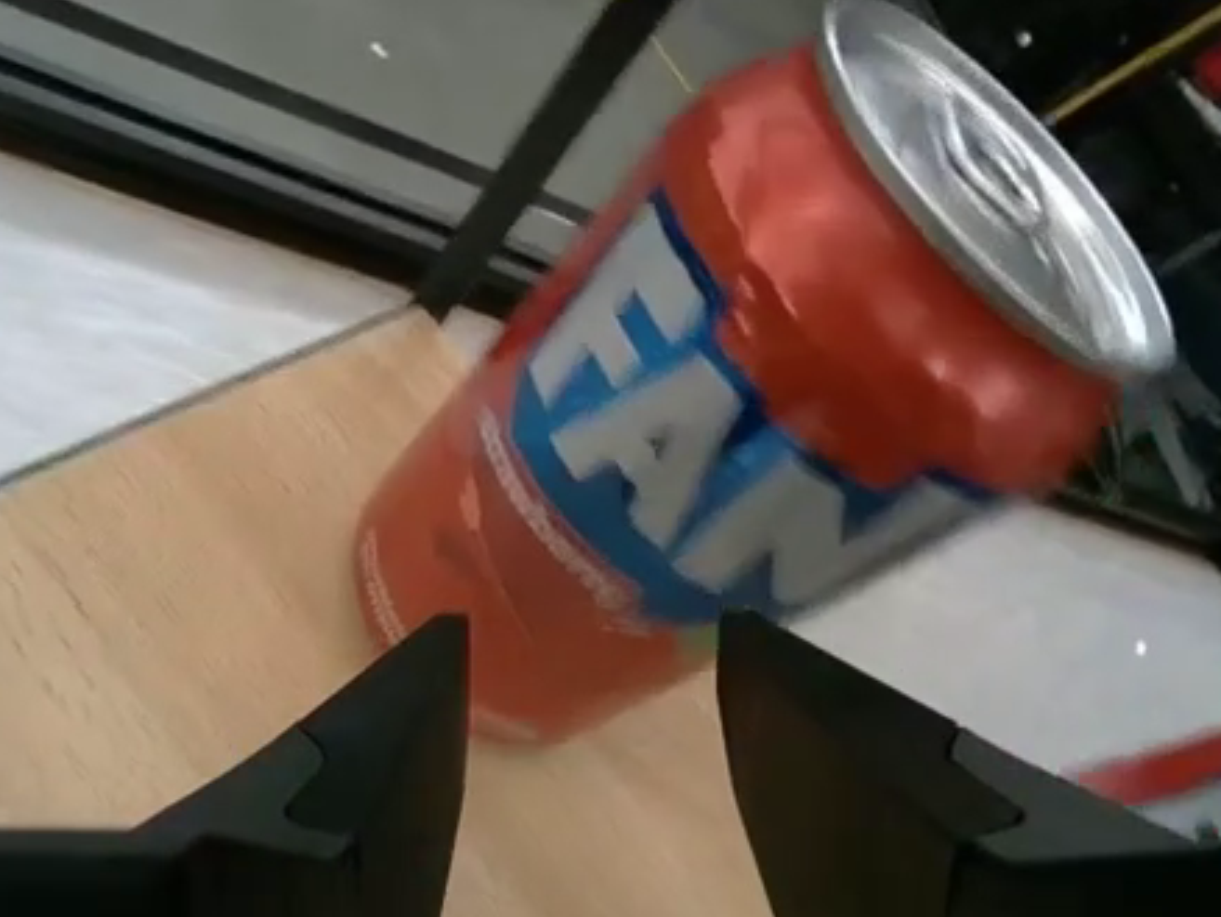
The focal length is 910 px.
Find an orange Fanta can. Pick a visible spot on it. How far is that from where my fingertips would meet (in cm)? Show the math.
Where the fingertips would meet: pixel (590, 650), depth: about 11.0 cm
Orange Fanta can: pixel (751, 425), depth: about 9.9 cm
Forward = object depth - fingertip depth = 9.9 - 11.0 = -1.1 cm
Right of the fingertips: about 1.7 cm
Down from the fingertips: about -2.6 cm
Distance = sqrt(forward^2 + right^2 + down^2) = sqrt((-1.1)^2 + 1.7^2 + (-2.6)^2) = 3.3 cm
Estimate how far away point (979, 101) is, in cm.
11.2
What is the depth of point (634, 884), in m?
0.168
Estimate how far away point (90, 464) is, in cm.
15.6
